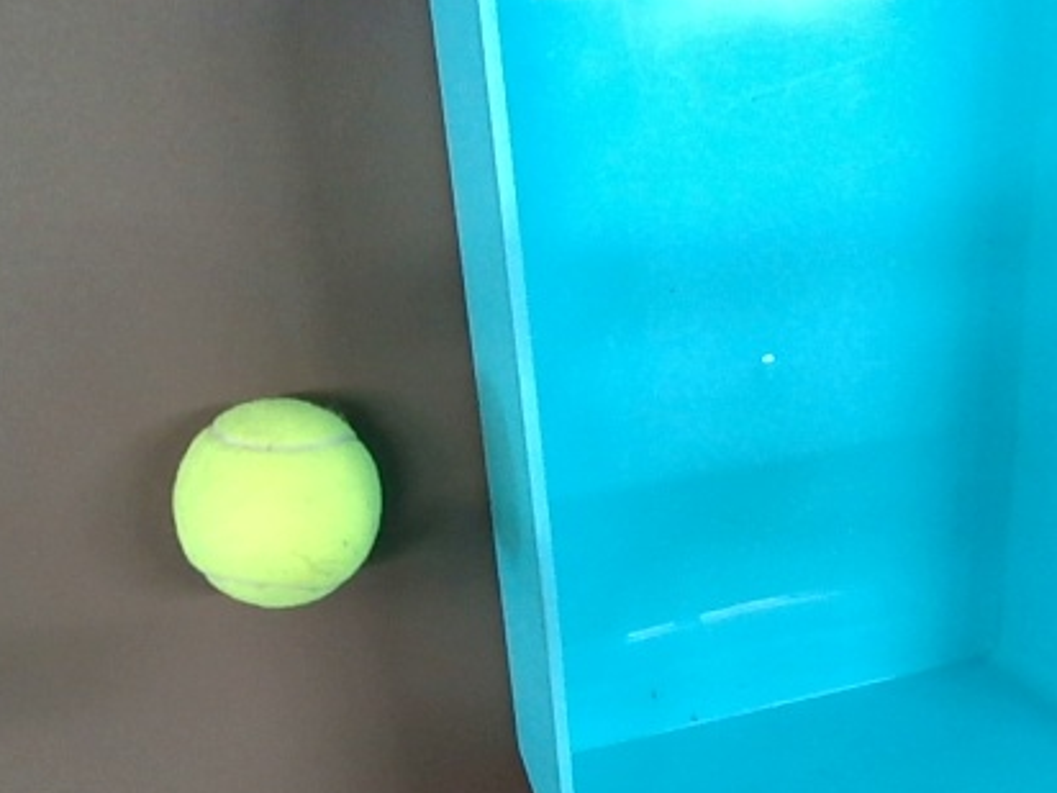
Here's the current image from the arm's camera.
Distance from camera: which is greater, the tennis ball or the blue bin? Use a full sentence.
From the camera's viewpoint, the farther of the tennis ball and the blue bin is the blue bin.

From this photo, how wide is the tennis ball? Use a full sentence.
To fit around the tennis ball, the fingers should spread 63 mm.

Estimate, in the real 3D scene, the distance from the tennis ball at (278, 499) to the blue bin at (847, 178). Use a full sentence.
distance from the tennis ball at (278, 499) to the blue bin at (847, 178) is roughly 233 mm

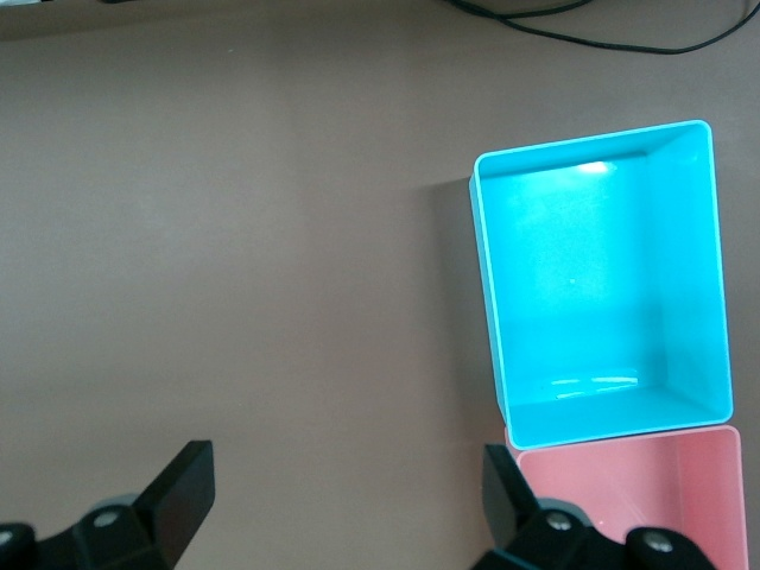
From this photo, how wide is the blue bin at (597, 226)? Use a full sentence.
To fit around the blue bin at (597, 226), the fingers should spread 244 mm.

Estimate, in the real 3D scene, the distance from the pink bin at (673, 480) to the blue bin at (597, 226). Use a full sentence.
distance from the pink bin at (673, 480) to the blue bin at (597, 226) is roughly 347 mm

